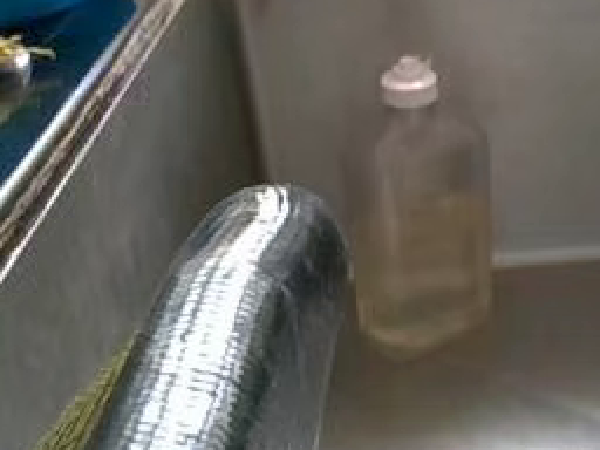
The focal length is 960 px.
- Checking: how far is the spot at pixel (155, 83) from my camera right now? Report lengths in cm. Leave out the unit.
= 37.5
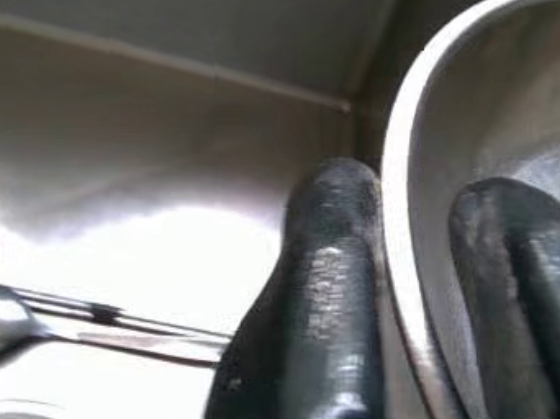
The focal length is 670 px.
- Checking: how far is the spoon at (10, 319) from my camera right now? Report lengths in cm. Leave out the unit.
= 36.1
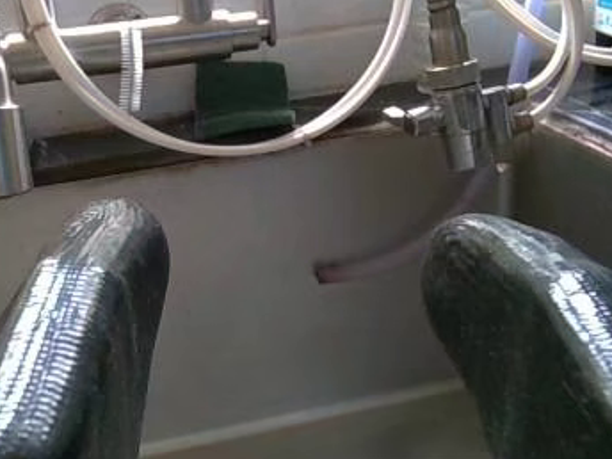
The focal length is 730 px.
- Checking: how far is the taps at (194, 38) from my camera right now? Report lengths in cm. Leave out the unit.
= 43.2
